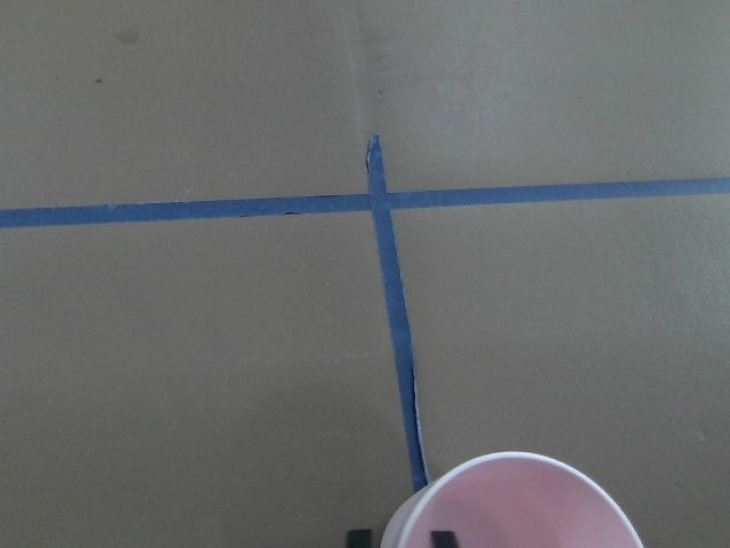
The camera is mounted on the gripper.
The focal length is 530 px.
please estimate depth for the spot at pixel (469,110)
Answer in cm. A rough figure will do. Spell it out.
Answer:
thirty-one centimetres
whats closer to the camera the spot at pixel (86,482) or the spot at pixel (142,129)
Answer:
the spot at pixel (86,482)
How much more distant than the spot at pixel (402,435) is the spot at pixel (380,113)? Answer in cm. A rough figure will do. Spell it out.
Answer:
six centimetres
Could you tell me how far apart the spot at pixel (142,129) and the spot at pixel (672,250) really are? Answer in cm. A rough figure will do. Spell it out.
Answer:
thirty centimetres
